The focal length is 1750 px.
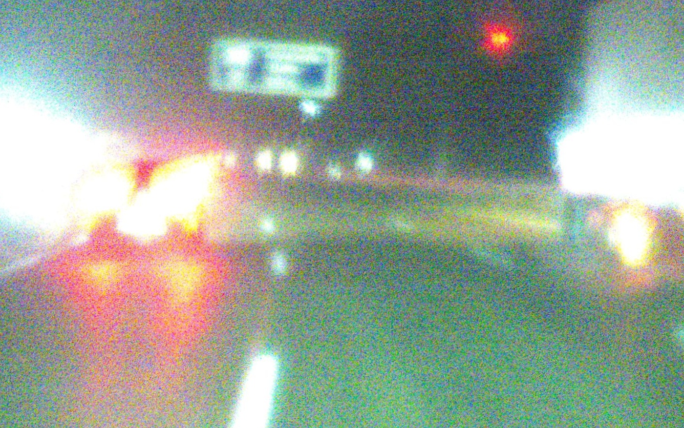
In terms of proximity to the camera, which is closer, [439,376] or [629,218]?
[439,376]

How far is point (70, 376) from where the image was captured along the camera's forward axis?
1279cm

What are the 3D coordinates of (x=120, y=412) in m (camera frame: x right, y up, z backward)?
(-1.39, -1.24, -11.08)

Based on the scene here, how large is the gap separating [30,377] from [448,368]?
3.10 m

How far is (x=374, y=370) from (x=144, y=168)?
49.9 ft

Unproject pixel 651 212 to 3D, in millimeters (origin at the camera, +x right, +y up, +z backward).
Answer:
(4354, 18, -24575)

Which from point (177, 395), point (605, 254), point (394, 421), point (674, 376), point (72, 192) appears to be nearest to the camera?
point (394, 421)

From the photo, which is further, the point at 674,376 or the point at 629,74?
the point at 629,74

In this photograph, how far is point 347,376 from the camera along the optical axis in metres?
13.0

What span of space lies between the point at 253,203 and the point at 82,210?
2705 mm

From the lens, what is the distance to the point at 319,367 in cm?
1349

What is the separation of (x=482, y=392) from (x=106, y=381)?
2723mm

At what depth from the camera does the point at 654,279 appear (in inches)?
967

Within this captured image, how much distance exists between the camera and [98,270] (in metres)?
27.8

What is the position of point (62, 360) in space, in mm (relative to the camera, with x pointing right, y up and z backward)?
(-2214, -1152, -13974)

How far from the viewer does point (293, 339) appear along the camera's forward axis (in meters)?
15.8

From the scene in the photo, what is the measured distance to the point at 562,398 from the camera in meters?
11.7

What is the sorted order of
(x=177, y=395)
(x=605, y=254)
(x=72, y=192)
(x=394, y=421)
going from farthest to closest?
(x=72, y=192)
(x=605, y=254)
(x=177, y=395)
(x=394, y=421)

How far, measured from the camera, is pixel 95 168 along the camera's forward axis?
27.9 metres

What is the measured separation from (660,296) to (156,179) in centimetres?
832

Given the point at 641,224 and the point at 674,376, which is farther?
the point at 641,224

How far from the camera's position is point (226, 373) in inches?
510

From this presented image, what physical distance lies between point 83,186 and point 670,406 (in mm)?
17957
